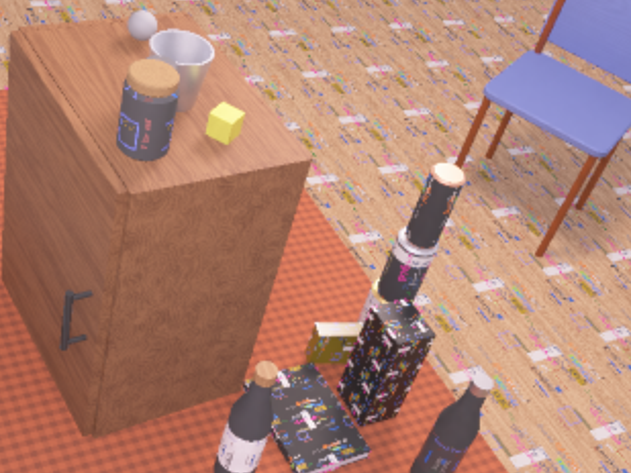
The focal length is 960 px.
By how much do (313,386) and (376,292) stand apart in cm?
18.9

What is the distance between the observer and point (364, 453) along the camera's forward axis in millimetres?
1445

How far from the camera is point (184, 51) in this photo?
1.217 metres

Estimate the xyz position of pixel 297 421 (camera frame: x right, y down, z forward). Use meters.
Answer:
(-0.028, 0.282, 1.458)

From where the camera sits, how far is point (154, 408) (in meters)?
1.394

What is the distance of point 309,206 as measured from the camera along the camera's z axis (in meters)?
1.883

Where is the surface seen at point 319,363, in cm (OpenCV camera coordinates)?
(0.7, 21.0, 157.8)

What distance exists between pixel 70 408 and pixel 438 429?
1.742 ft

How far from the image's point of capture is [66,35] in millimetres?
1274

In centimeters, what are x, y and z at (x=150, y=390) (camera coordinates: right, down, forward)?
(-23.6, 22.0, 135.5)

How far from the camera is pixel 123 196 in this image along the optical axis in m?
1.074

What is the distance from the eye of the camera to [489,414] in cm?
269.7

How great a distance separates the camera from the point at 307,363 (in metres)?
1.550

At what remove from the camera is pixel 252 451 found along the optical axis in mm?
1302

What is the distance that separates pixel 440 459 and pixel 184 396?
38.5 cm
